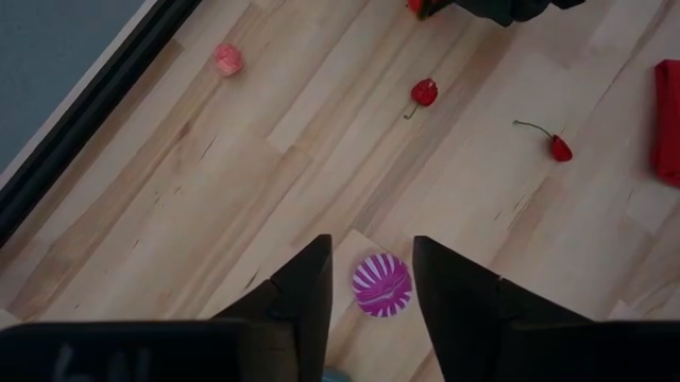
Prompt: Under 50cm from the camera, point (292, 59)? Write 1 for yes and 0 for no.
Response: 1

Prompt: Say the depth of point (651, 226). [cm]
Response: Looking through the camera, point (651, 226) is about 36.7cm away.

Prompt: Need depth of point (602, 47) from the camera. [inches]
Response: From where the picture was taken, point (602, 47) is about 14.6in away.

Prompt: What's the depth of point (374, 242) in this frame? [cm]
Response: From the viewpoint of this photo, point (374, 242) is 34.3cm away.

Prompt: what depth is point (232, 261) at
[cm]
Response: The depth of point (232, 261) is 33.2cm.

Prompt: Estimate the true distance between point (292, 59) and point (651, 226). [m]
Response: The vector from point (292, 59) to point (651, 226) has a length of 0.420m.

